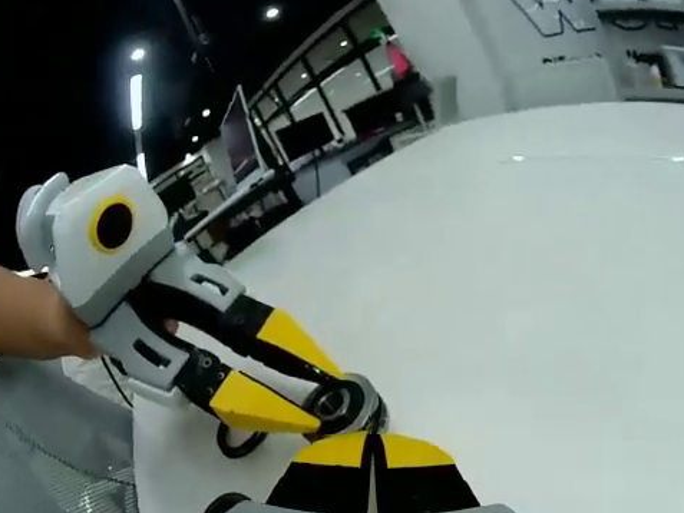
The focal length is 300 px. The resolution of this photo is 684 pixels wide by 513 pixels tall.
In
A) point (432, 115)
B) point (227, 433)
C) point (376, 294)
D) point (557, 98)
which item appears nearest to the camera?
point (227, 433)

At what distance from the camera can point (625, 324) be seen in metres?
0.098

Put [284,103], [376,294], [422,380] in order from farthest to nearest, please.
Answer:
1. [284,103]
2. [376,294]
3. [422,380]

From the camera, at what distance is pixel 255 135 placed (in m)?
0.660

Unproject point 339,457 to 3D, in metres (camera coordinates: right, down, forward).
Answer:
(-0.002, 0.062, 0.079)

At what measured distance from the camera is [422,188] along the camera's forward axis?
427 mm

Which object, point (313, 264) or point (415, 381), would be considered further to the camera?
point (313, 264)

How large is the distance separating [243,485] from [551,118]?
83.8 centimetres

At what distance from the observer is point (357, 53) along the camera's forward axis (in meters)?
3.226

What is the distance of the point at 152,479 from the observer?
15.2 centimetres

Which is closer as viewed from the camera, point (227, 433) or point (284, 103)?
point (227, 433)

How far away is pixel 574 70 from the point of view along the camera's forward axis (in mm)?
646

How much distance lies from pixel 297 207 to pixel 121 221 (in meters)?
0.774

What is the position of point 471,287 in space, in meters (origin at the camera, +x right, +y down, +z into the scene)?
(0.086, 0.020, 0.188)

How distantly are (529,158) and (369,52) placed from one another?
3657 millimetres

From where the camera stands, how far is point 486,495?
76 mm

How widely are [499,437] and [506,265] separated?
127 mm

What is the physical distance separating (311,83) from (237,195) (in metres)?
4.071

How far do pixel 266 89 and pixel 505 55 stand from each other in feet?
12.091

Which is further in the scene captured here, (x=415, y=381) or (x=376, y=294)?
(x=376, y=294)

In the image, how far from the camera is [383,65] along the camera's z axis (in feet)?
10.218

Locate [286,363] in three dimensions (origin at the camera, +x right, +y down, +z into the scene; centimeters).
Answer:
(-2.9, 5.3, 14.4)

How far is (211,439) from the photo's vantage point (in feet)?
0.563
